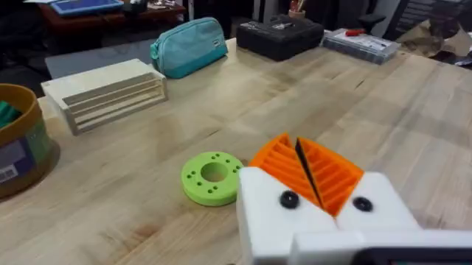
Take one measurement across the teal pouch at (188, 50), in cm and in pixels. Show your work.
Actual span: about 10.4 cm
Opposite edges: (177, 27), (198, 69)
Span in pixels = sqrt((198 - 177)^2 + (69 - 27)^2) = 47 px
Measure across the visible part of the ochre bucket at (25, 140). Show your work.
Actual span: about 13.3 cm
Opposite edges: (26, 88), (26, 187)
Span in pixels = 187 - 88 = 99 px
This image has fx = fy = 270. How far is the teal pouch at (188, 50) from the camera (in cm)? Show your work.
Distance = focal length * actual span / span in pixels = 270 * 10.4 / 47 = 59.7 cm
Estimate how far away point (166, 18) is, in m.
1.477
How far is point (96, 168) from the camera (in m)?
0.387
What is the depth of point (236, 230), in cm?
32.1
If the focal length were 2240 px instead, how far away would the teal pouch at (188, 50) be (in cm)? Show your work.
Distance = focal length * actual span / span in pixels = 2240 * 10.4 / 47 = 495.7 cm
